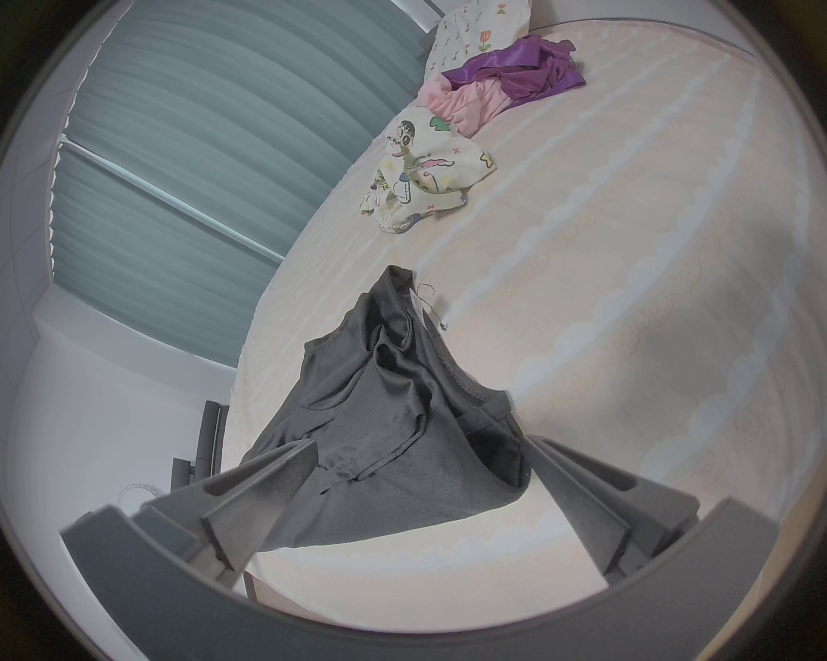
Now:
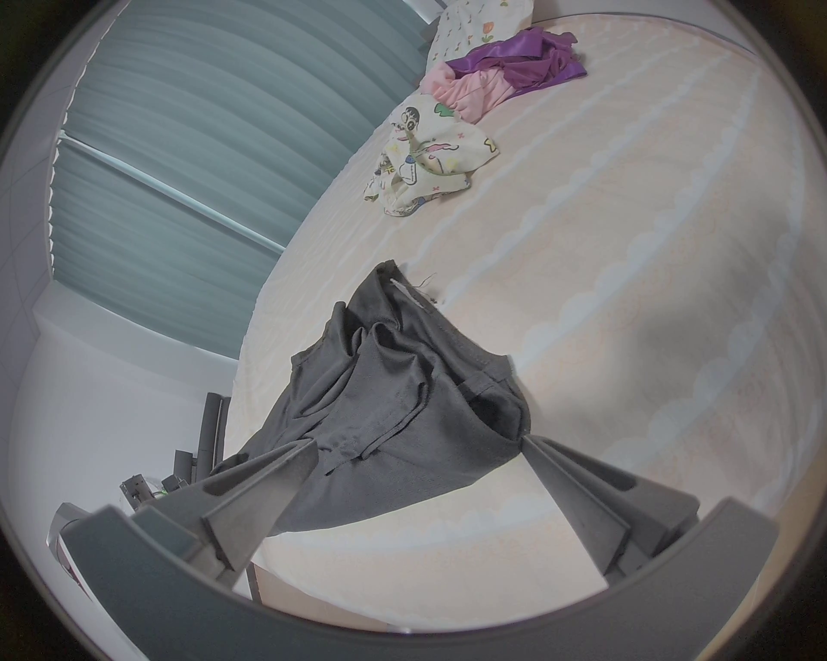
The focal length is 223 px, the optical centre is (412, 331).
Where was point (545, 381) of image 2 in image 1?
[539, 414]
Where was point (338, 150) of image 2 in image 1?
[337, 160]
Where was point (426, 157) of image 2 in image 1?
[421, 174]
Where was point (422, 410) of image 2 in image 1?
[420, 439]
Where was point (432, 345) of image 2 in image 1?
[431, 371]
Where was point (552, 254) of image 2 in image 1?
[549, 280]
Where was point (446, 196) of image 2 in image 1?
[441, 213]
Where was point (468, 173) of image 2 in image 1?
[464, 190]
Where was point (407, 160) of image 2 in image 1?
[401, 178]
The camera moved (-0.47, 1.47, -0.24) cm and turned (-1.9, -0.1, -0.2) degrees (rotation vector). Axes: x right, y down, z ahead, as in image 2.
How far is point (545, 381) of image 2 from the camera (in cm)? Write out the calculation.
In image 1: (539, 414)
Lens distortion: too large to triangulate
Depth ≈ 11.1 cm
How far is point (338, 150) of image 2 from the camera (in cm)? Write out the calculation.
In image 1: (337, 160)
Lens distortion: too large to triangulate
Depth ≈ 111.4 cm
